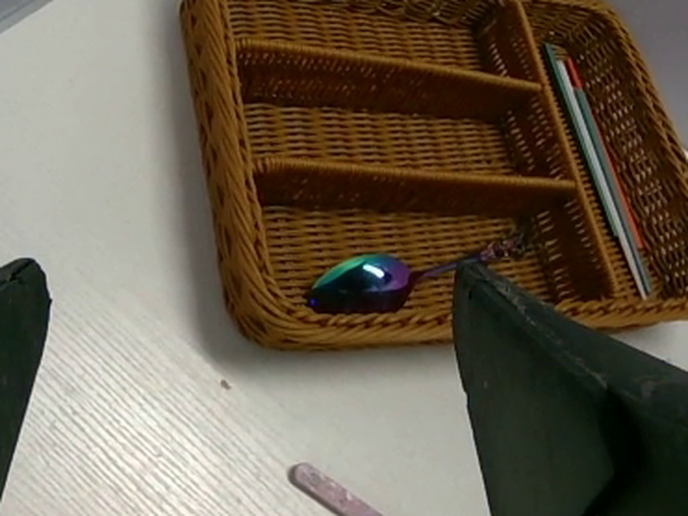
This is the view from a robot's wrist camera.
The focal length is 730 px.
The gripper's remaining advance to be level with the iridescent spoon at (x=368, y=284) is 16.1 cm.
